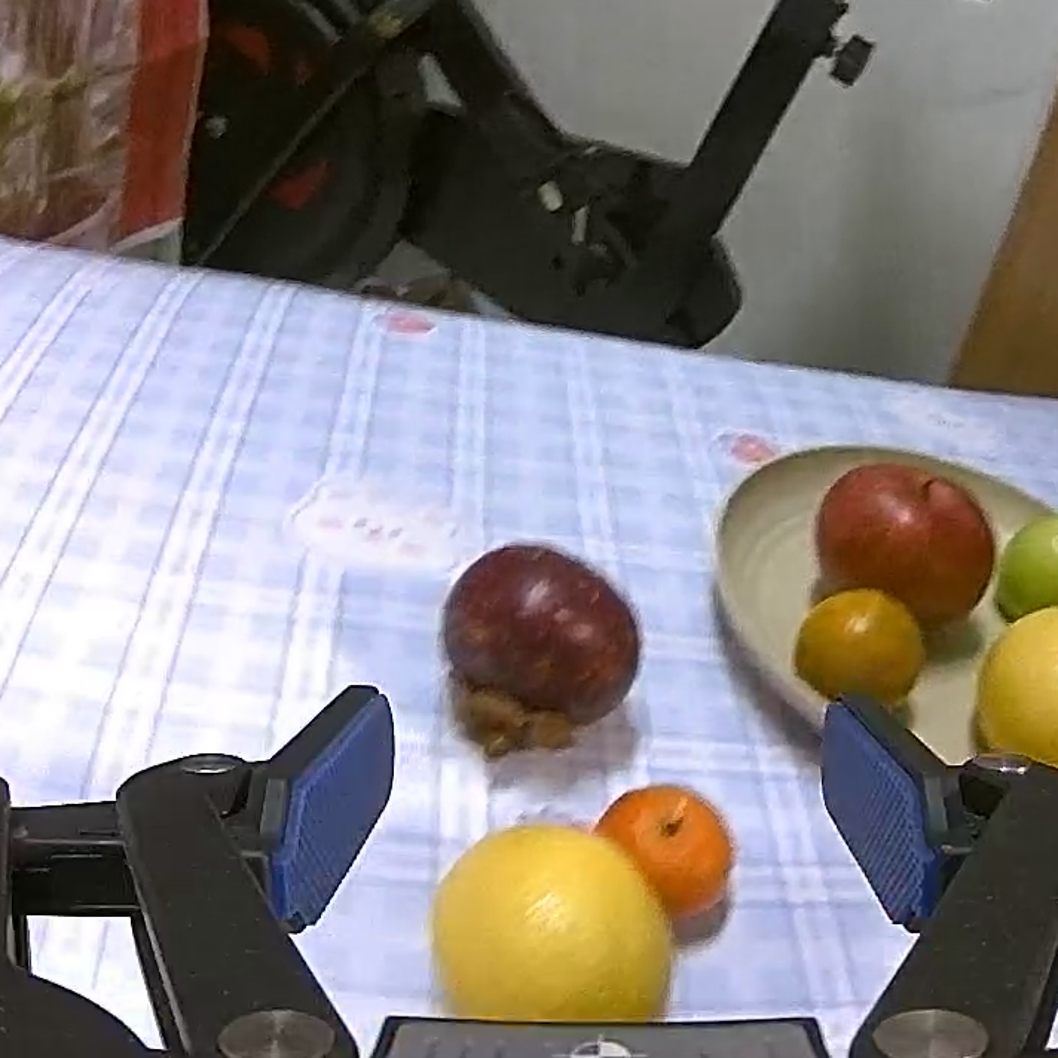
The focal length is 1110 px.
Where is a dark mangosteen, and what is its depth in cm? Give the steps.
Position in the image: (538, 635)
Edges: (520, 544), (561, 747)
Span in the image = sqrt((561 - 520)^2 + (747 - 544)^2) = 207 px
Real span: about 6.0 cm
Distance = focal length * real span / span in the image = 1110 * 6.0 / 207 = 32.2 cm
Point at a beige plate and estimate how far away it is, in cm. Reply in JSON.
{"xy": [761, 560], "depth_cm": 42.1}
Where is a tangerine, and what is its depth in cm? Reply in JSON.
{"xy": [669, 843], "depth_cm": 27.8}
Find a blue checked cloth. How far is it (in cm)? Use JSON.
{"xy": [30, 516], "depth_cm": 36.6}
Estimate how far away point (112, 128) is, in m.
1.07
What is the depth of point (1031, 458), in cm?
56.4
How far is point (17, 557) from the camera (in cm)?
34.7
